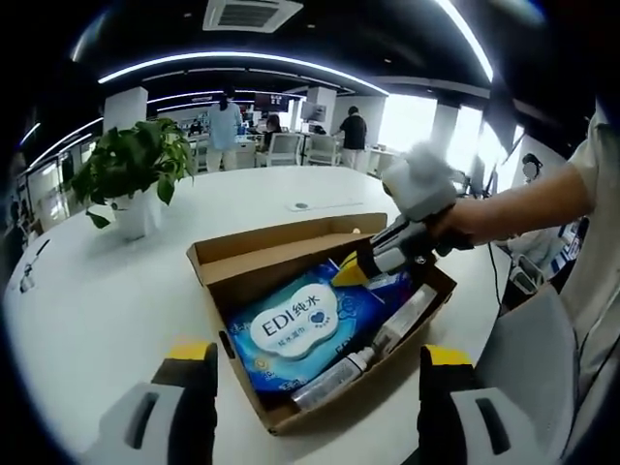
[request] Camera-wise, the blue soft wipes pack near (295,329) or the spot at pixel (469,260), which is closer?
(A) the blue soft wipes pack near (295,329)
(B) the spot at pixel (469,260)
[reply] (A) the blue soft wipes pack near (295,329)
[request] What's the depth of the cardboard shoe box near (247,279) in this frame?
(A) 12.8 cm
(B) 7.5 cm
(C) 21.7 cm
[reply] (C) 21.7 cm
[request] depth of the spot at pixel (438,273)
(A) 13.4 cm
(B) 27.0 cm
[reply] (B) 27.0 cm
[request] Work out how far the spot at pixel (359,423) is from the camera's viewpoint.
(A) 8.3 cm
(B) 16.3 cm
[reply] (B) 16.3 cm
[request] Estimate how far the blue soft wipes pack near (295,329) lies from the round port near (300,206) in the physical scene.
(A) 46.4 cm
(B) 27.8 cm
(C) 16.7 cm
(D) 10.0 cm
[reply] (A) 46.4 cm
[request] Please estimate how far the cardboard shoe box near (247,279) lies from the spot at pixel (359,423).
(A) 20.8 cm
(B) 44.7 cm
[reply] (A) 20.8 cm
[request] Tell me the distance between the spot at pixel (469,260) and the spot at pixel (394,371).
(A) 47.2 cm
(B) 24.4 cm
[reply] (A) 47.2 cm
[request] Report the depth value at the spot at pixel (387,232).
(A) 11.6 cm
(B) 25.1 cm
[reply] (B) 25.1 cm
